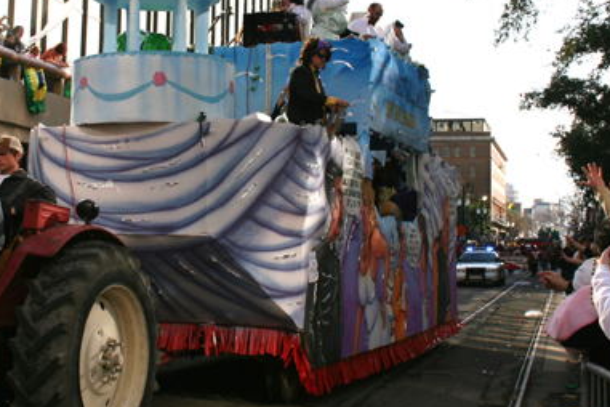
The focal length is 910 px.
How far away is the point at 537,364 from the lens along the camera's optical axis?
467 inches

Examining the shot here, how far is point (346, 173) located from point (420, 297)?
3.54 m

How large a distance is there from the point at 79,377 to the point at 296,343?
2605mm

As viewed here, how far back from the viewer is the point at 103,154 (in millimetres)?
7925

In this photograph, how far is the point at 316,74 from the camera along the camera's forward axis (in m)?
8.23

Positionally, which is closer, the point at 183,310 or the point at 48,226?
the point at 48,226

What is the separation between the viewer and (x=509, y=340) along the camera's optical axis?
48.7 ft

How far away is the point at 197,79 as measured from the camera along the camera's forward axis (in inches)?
312

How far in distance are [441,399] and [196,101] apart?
3.74 meters

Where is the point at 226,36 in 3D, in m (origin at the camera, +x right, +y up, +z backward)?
(-3.19, 6.79, -36.63)

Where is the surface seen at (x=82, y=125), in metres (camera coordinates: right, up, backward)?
(-1.99, 0.69, -8.05)

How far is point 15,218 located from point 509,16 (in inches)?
621

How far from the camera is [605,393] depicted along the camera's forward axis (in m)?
4.02

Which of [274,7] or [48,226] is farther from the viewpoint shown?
[274,7]

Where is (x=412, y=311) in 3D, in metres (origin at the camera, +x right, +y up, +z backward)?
(1.27, -1.28, -11.23)

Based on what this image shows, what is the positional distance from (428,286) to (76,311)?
7620mm

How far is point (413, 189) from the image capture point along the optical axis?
11.7 meters

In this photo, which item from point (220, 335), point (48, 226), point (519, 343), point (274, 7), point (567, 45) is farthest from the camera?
point (567, 45)

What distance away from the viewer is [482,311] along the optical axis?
21.1 meters

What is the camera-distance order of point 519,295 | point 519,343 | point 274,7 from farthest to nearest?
point 519,295
point 519,343
point 274,7

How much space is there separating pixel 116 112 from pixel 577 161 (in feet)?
154

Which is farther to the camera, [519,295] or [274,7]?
[519,295]

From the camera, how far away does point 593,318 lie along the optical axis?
4970 millimetres
